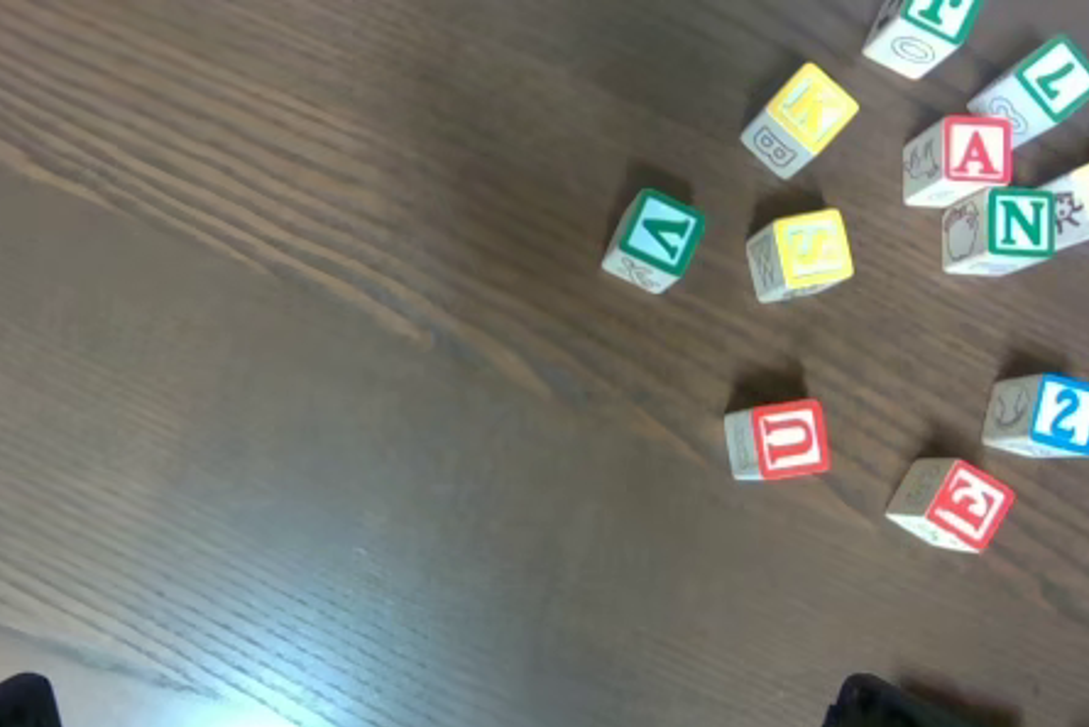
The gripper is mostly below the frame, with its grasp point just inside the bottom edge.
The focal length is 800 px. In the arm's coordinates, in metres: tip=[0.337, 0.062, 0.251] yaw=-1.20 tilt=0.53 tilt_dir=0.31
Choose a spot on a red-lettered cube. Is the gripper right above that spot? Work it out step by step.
Red-lettered cube: at (776, 436)
Spot straight below the gripper: (412, 559)
Gap right in the picture ≈ 0.151 m
Gap up in the picture ≈ 0.055 m
Picture right, in the arm's axes = (cos(yaw), sin(yaw)) = (cos(-1.20), sin(-1.20)) = (0.362, -0.932)
Picture up, in the arm's axes = (-sin(yaw), cos(yaw)) = (0.932, 0.362)
Move = gap right × picture right + gap up × picture up = 0.151 × (0.362, -0.932) + 0.055 × (0.932, 0.362) = (0.106, -0.121) m
New position = tip + move = (0.337, 0.062) + (0.106, -0.121) = (0.443, -0.059) m
Distance to move = √(0.106² + (-0.121)²) = 0.161 m
Lined up (within 0.02 m)? 0.161 ≥ 0.02, so no
